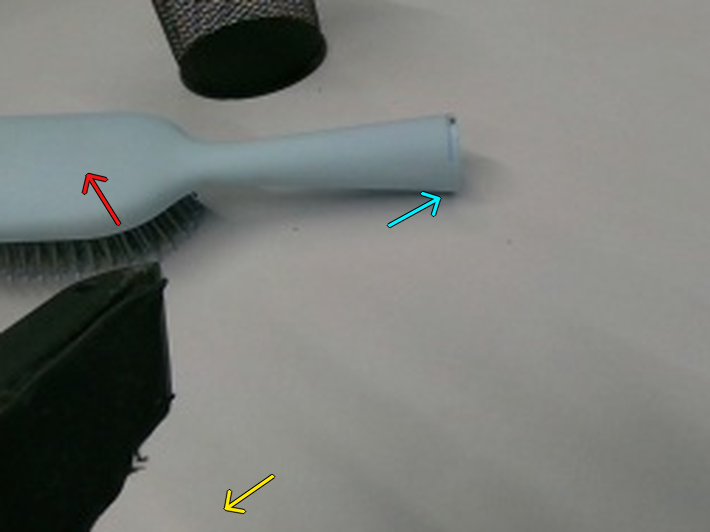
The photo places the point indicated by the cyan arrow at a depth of 9.7 in.
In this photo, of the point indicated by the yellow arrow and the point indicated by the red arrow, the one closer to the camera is the point indicated by the yellow arrow.
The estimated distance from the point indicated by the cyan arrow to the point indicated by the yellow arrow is 5.4 in.
